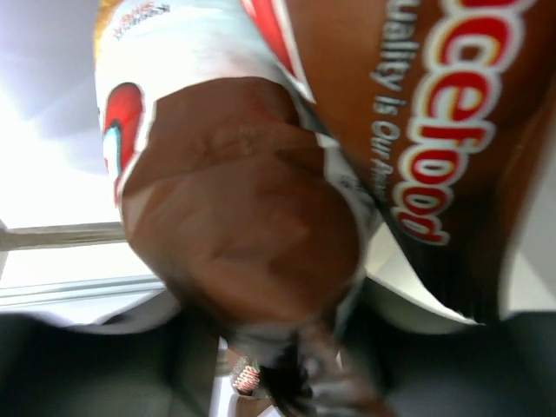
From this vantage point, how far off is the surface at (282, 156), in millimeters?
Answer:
About 72 mm.
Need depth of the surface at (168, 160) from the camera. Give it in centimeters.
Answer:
Close to 7.6 cm.
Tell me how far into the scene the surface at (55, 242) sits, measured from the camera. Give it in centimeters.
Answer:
About 36.7 cm.
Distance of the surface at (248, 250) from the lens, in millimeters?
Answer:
The camera is 68 mm from the surface at (248, 250).
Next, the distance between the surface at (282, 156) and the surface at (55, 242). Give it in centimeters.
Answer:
Around 38.8 cm.
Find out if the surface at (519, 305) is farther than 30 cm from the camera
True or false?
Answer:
false
